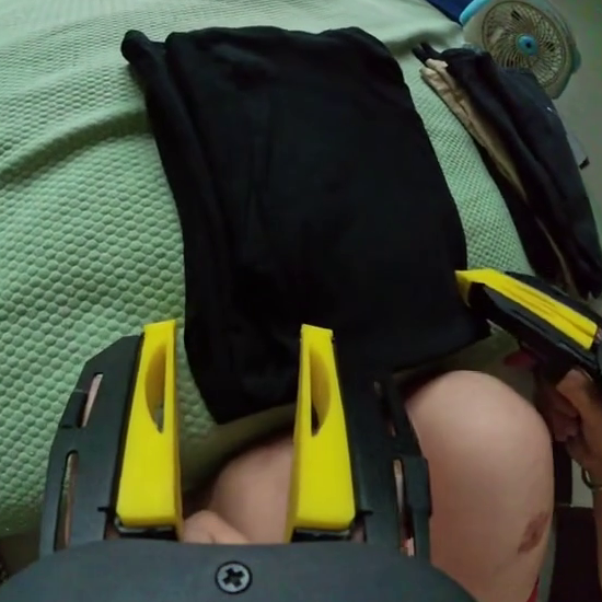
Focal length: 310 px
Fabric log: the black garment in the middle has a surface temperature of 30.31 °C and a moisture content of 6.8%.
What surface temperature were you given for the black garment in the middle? 30.31 °C
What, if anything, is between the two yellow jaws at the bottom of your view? Nothing is gripped between those two yellow jaws.
Could you estimate how far the spot at (301, 195) is from the camera? Give it in mm. 218 millimetres
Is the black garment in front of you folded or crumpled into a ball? Folded
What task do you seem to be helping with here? Folding clothes
